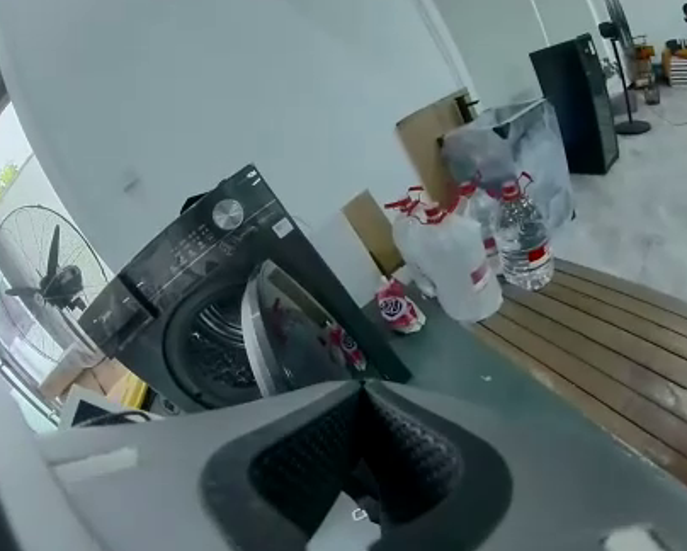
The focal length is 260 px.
[request] Measure how far the surface at [425, 359] and the surface at [488, 232] are from each other. Tell me briefly.
[reply] Just about 26.5 in.
[request] Need depth of the surface at [395, 313] from the camera. Tell me briefly.
[reply] Close to 39.3 in.
[request] I need the actual distance from the surface at [395, 313] to the surface at [244, 63], not the on-screen one. Tell me briefly.
[reply] Roughly 54.8 in in a straight line.
[request] What's the camera's distance to the surface at [412, 73]? Tell me briefly.
[reply] About 49.4 in from the camera.
[request] How much farther away does the surface at [244, 63] sit than the surface at [233, 203]? Tell me briefly.
[reply] It's 19.4 in deeper.
